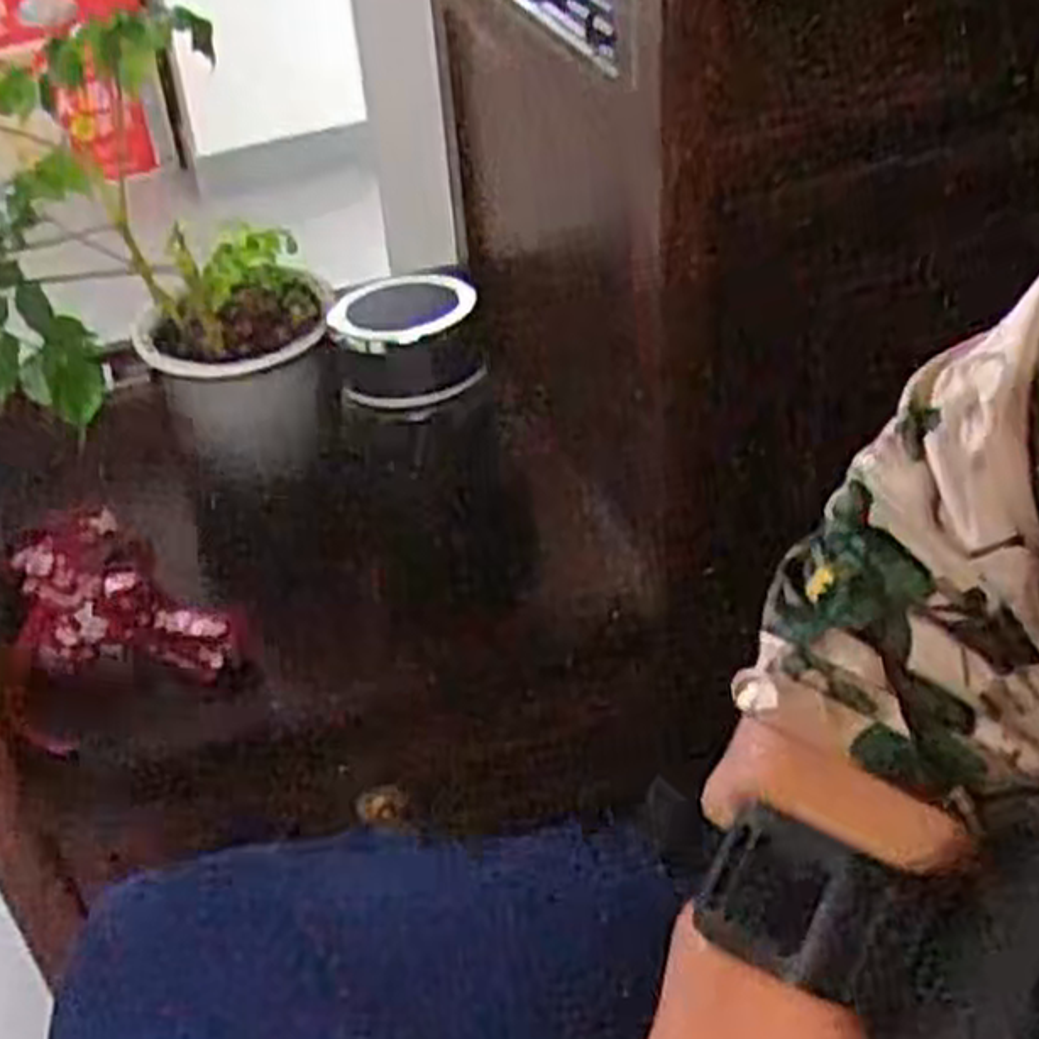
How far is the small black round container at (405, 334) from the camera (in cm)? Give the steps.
Edge pixels: (330, 340), (482, 340)
Physical size ≈ 7.9 cm
Apparent size = 482 − 330 = 152 px
Focal length ≈ 1310 px
Distance = focal length × physical size / apparent size = 1310 × 7.9 / 152 = 68.1 cm
